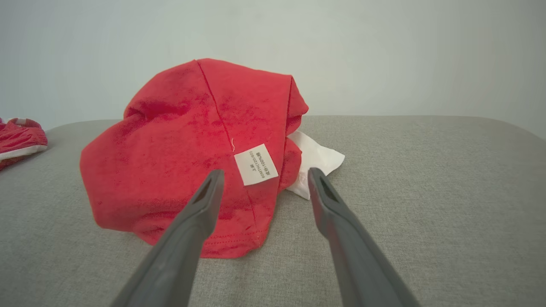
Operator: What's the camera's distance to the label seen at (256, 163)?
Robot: 157 mm.
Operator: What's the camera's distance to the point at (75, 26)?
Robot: 540 mm.
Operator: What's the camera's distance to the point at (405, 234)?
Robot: 176 mm.
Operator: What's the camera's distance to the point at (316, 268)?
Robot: 161 mm.
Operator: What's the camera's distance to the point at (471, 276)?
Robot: 147 mm.
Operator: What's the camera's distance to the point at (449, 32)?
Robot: 427 mm.
